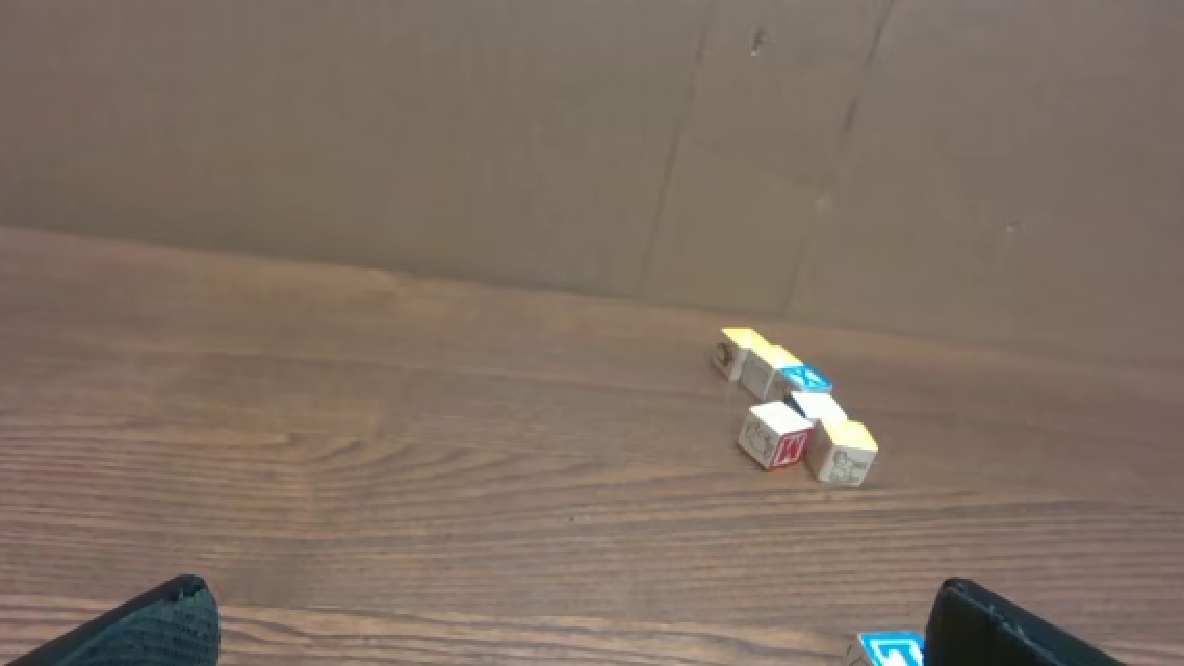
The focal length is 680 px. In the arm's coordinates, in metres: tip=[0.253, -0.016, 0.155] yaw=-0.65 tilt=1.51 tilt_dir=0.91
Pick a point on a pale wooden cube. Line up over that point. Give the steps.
Pale wooden cube: pixel (843, 450)
Spot straight below the gripper: below the image
Error right in the image ≈ 0.203 m
Error up in the image ≈ 0.274 m
Image right, in the arm's axes = (cos(yaw), sin(yaw)) = (cos(-0.65), sin(-0.65)) = (0.796, -0.605)
Image up, in the arm's axes = (-sin(yaw), cos(yaw)) = (0.605, 0.796)
Move = error right · image right + error up · image up = 0.203 · (0.796, -0.605) + 0.274 · (0.605, 0.796) = (0.327, 0.095) m
New position = tip + move = (0.253, -0.016) + (0.327, 0.095) = (0.580, 0.079) m
Distance to move = √(0.327² + 0.095²) = 0.341 m
Lined up already (within 0.02 m)? 0.341 ≥ 0.02, so no
